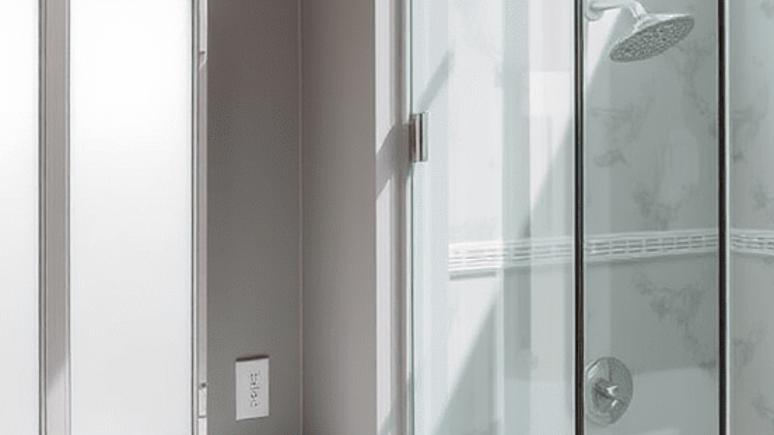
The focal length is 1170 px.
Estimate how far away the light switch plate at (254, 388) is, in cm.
222.1
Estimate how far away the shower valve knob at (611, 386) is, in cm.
160.5
